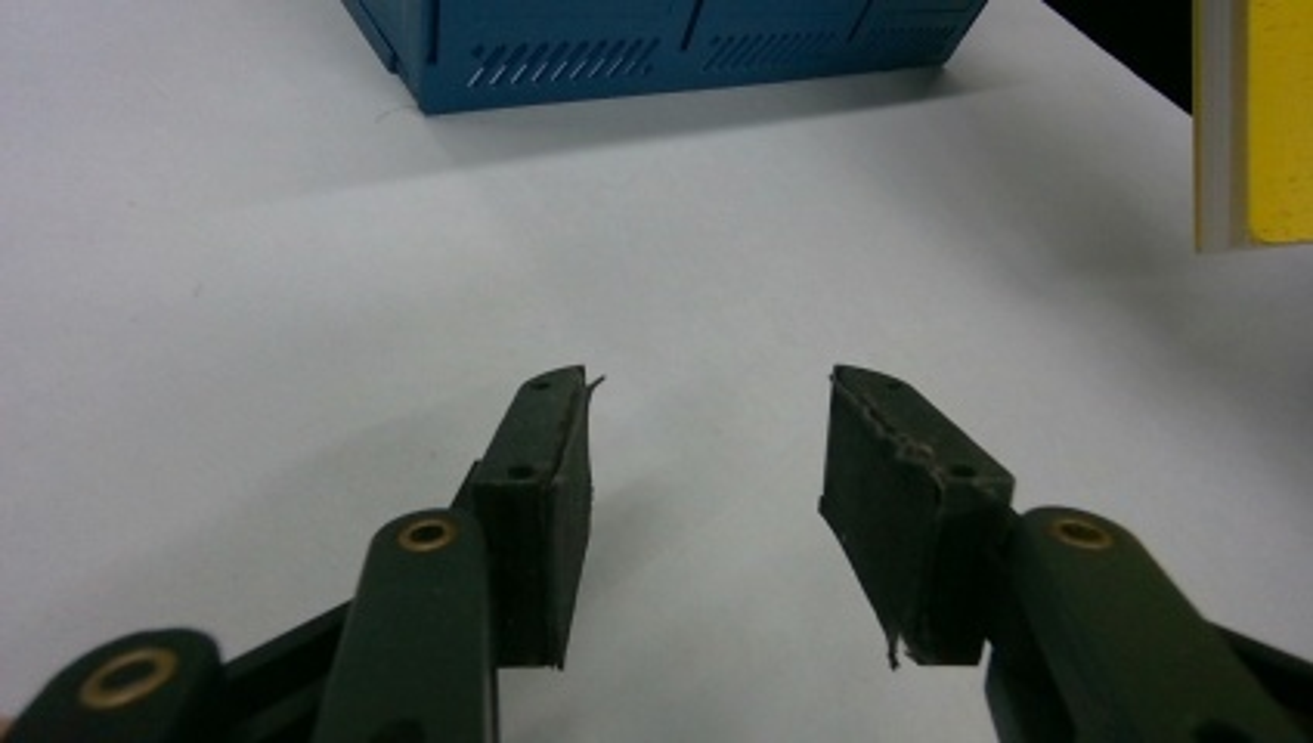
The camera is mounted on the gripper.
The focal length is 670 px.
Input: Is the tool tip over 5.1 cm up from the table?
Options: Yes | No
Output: No
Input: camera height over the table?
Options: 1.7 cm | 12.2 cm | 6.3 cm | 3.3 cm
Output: 12.2 cm
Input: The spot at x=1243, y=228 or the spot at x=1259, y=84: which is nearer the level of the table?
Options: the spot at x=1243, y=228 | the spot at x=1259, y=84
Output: the spot at x=1243, y=228
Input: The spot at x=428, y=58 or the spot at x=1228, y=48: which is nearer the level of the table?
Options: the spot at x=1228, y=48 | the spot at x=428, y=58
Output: the spot at x=428, y=58
